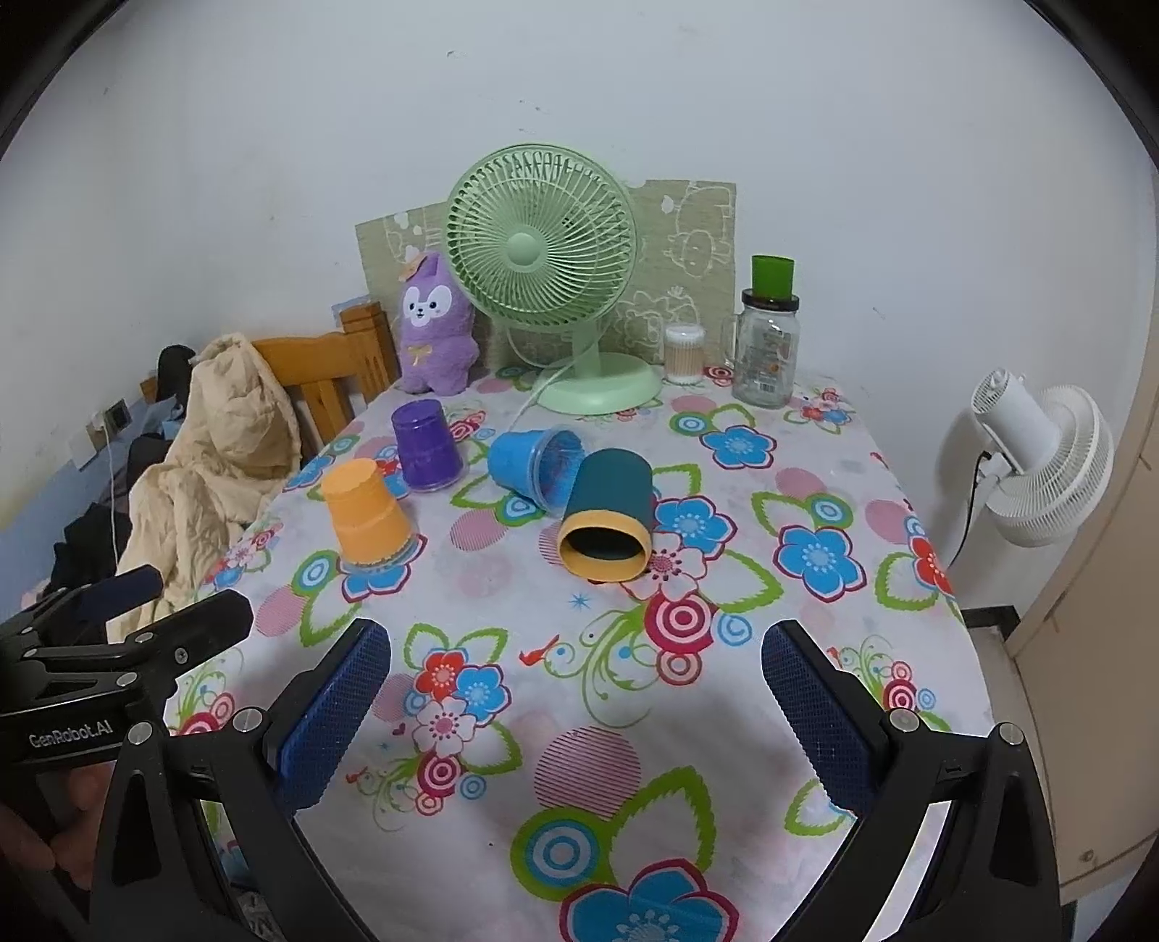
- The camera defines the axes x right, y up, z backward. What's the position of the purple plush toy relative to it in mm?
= (-200, 258, -578)
